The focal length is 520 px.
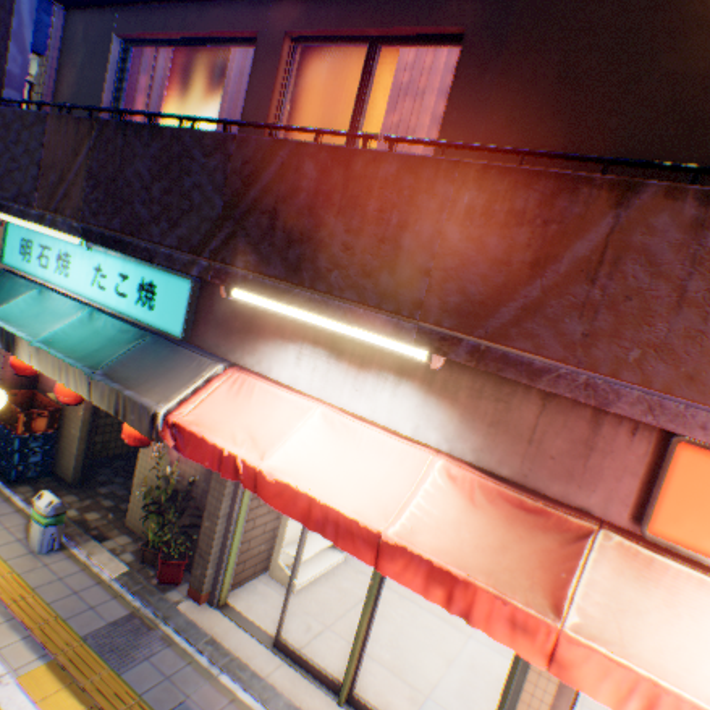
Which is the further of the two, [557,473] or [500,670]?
[500,670]

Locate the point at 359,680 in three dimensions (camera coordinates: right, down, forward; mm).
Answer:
(60, 3795, 6073)

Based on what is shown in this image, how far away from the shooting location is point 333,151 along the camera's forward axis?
12.3ft

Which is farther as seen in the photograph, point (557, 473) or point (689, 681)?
point (557, 473)

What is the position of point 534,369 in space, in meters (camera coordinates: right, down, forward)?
(1.06, 0.09, 3.04)

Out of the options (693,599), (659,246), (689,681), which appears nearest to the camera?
(659,246)

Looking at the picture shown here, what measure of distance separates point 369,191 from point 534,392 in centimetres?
200

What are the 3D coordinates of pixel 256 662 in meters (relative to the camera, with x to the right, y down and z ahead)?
(-1.13, 3.52, 5.96)

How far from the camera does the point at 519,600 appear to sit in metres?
3.44

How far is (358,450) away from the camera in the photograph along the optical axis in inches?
185

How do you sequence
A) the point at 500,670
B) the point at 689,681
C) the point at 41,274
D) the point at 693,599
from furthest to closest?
1. the point at 41,274
2. the point at 500,670
3. the point at 693,599
4. the point at 689,681

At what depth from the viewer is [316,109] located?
5995 mm

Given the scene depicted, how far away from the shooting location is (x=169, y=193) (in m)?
4.68

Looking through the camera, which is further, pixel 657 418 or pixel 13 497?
pixel 13 497

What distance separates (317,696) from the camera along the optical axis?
18.7ft

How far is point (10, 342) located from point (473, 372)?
6075 mm

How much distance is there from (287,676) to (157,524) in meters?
2.57

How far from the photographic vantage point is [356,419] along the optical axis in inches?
195

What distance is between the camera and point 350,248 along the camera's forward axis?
3.68m

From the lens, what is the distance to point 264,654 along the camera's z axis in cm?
611

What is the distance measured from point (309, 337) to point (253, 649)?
3832 millimetres

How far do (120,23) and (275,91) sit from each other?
10.4 feet

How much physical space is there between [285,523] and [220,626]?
153 centimetres
